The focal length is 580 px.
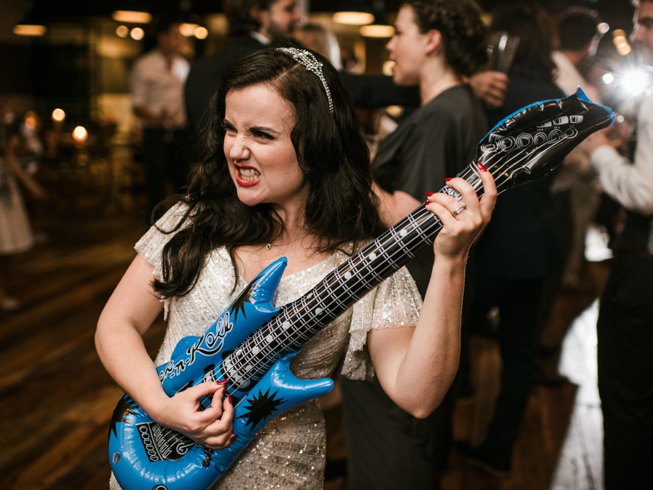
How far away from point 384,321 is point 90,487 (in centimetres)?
156

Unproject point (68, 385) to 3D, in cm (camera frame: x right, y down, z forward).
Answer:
(-123, 67, 281)

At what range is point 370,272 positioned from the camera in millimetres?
902

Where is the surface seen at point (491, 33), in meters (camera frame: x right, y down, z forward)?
(0.56, -0.72, 1.98)

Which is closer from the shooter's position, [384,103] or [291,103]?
[291,103]

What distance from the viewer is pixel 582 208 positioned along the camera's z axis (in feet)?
14.2

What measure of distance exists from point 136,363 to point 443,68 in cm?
123

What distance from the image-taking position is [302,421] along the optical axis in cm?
119

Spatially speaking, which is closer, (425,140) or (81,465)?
(425,140)

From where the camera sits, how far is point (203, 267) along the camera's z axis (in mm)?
1141

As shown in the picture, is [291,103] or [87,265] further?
[87,265]

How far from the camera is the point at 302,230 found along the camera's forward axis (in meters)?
1.20

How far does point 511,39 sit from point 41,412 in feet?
7.94

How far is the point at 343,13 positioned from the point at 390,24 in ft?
4.26

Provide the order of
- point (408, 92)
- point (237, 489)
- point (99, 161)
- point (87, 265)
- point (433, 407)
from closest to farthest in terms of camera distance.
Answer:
point (433, 407) → point (237, 489) → point (408, 92) → point (87, 265) → point (99, 161)

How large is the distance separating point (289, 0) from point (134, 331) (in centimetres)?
171

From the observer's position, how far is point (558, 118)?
0.82 m

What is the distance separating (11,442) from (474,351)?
236cm

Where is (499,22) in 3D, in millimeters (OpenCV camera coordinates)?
(608, -780, 2041)

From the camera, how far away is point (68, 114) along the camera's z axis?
10.7 metres

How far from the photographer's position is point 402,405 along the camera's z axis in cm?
98

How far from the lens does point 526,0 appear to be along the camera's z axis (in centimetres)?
209

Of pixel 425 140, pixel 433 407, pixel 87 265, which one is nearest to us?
pixel 433 407
